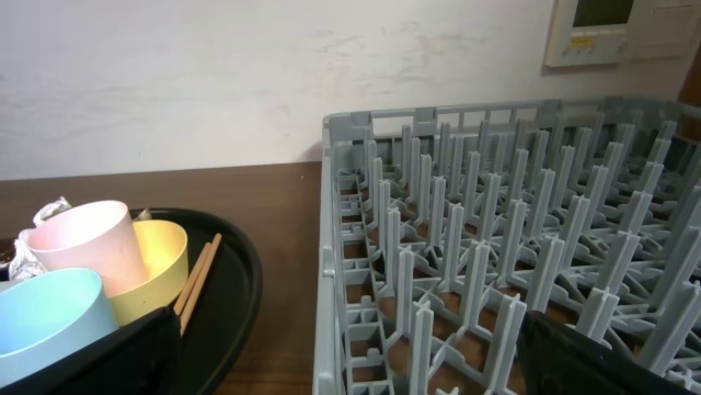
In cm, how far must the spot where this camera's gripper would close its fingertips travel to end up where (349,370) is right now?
17.9

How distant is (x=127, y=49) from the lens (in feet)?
1.754

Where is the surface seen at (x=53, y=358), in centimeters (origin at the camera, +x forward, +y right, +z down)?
(20.7, -17.3, 9.5)

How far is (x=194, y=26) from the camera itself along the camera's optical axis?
0.523 m

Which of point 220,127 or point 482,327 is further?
point 220,127

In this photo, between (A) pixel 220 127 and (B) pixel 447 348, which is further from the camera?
(A) pixel 220 127

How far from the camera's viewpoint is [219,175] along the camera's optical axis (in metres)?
0.602

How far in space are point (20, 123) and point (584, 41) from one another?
919 millimetres

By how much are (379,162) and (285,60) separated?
27.2 cm

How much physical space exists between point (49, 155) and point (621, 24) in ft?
3.143

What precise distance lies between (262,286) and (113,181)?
0.416 m

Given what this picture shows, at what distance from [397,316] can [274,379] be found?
0.104m

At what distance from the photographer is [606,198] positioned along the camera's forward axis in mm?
449

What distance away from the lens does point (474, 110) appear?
0.523m

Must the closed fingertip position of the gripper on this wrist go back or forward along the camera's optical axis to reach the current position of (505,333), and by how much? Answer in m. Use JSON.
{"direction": "forward", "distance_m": 0.116}

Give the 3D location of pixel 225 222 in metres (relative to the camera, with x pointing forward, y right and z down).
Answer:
(0.426, -0.147, 0.031)

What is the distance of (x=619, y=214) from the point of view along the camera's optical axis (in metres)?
0.409

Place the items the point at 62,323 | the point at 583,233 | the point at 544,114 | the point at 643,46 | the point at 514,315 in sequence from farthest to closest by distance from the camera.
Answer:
the point at 643,46 > the point at 544,114 > the point at 583,233 > the point at 62,323 > the point at 514,315

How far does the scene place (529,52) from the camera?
55.4 cm

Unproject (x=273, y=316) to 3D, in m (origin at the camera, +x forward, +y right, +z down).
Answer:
(0.323, -0.067, 0.109)

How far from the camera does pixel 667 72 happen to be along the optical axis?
0.577m

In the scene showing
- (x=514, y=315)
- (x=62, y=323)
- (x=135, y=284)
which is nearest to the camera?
(x=514, y=315)

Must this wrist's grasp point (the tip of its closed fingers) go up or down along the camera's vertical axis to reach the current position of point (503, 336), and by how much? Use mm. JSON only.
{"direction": "down", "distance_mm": 49}

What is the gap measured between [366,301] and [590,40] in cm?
54.5

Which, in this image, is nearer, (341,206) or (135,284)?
(135,284)

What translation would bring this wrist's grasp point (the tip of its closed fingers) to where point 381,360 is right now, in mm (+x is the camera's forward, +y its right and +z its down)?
(161, 25, 83)

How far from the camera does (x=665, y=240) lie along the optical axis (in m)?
0.368
